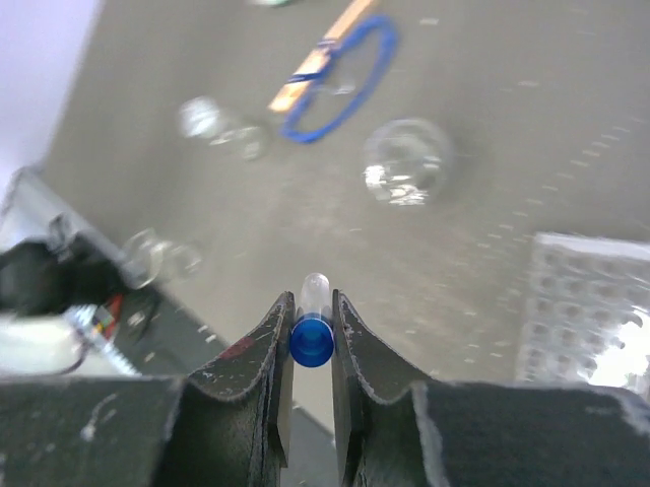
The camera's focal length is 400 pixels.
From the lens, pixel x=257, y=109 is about 46.0 cm away.
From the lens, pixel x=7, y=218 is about 68.8 cm away.
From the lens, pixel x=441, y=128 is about 36.6 cm away.
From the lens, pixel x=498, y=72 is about 34.6 cm away.
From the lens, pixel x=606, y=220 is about 30.6 cm away.
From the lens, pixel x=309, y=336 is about 11.1 cm away.
